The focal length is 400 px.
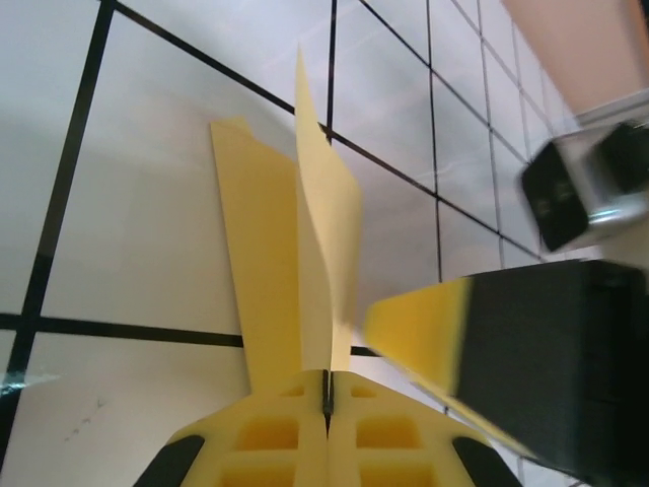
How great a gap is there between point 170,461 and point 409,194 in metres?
0.200

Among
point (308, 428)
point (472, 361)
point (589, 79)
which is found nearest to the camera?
point (308, 428)

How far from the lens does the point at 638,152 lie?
13.9cm

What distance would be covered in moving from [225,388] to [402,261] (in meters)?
0.120

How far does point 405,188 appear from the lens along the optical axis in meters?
0.232

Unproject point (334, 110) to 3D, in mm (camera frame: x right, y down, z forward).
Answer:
(6, -67, 197)

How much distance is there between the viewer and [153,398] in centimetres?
11.4

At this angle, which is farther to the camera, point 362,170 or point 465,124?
point 465,124

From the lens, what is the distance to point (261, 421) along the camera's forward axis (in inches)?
2.76

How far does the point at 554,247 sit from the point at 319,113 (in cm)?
12.1

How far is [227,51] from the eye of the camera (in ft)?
0.511

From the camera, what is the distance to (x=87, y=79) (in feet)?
0.382

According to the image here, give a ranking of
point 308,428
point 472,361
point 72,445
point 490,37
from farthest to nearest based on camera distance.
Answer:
1. point 490,37
2. point 472,361
3. point 72,445
4. point 308,428

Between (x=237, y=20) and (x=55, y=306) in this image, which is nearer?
(x=55, y=306)

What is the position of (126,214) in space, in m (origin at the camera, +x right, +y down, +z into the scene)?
(-0.058, -0.009, 0.118)

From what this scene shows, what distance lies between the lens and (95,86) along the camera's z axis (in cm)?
11.8

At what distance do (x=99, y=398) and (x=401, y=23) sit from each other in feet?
0.890

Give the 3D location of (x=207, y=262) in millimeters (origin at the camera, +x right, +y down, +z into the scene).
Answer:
(-38, 5, 134)

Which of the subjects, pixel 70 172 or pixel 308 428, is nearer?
pixel 308 428

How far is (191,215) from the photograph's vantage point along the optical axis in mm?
133

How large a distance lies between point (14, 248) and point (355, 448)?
0.093 m

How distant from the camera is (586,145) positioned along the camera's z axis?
0.156 meters
